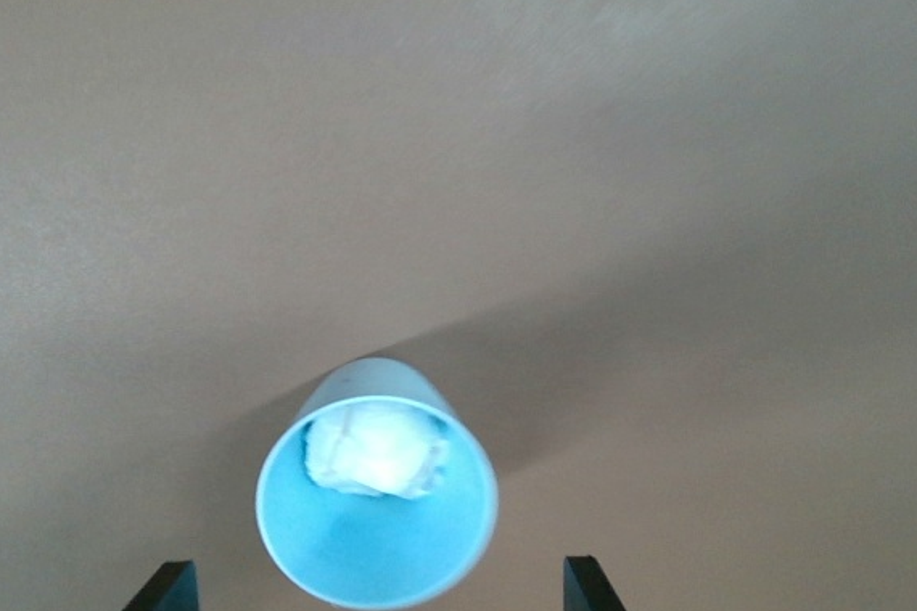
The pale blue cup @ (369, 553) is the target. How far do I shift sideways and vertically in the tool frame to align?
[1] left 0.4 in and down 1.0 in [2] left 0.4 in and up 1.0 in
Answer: [1]
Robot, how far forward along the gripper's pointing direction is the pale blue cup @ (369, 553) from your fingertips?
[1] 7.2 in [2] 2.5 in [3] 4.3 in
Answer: [2]
